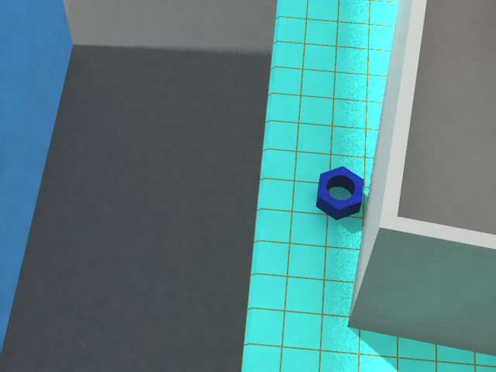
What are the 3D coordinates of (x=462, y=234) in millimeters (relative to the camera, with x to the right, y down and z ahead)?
(58, 13, 251)

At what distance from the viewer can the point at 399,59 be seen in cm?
30.4

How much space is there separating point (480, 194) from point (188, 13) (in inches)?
45.08

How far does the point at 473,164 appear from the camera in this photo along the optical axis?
1.138 feet

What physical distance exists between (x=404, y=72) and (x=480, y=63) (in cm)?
10.5

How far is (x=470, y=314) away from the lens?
28.8cm

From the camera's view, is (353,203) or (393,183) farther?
(353,203)

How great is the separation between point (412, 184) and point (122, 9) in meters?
1.160

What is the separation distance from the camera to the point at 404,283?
0.913ft

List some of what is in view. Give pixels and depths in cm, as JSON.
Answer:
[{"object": "nut", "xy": [346, 182], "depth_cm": 34.0}]

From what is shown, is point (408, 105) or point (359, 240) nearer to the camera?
point (408, 105)

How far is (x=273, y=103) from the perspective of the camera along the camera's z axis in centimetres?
36.2

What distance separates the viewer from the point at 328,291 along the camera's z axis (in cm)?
32.3

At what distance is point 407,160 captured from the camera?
0.347m

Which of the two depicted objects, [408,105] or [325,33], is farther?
[325,33]

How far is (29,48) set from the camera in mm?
1164

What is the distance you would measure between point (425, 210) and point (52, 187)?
39.37 inches

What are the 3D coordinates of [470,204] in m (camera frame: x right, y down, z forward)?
(0.082, 0.007, 0.338)
